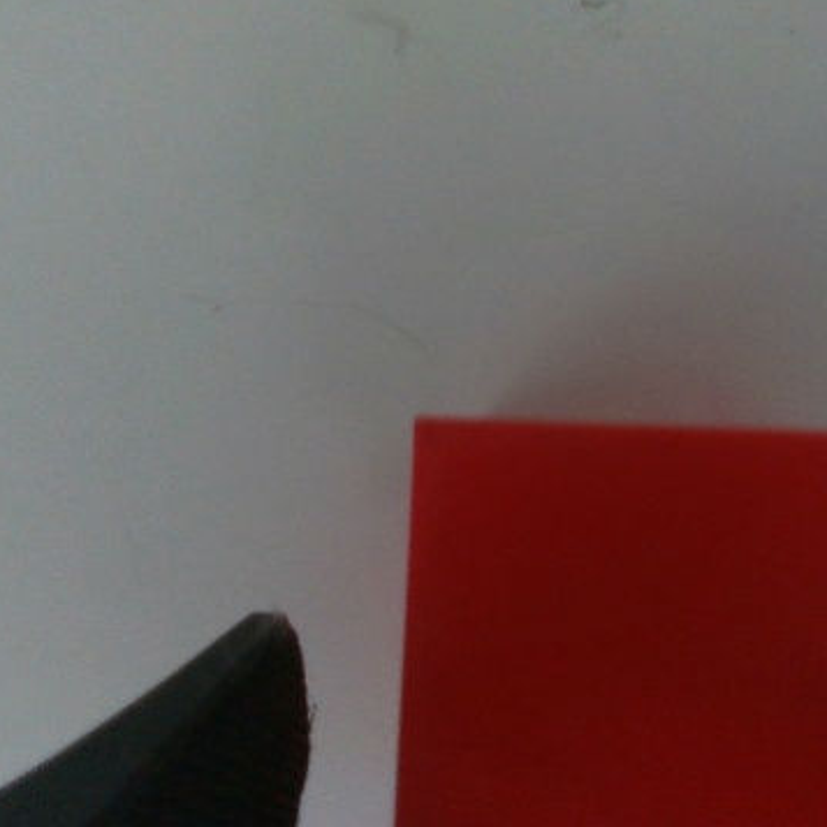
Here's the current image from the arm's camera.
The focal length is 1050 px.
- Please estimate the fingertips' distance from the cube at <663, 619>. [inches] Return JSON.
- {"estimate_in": 0.6}
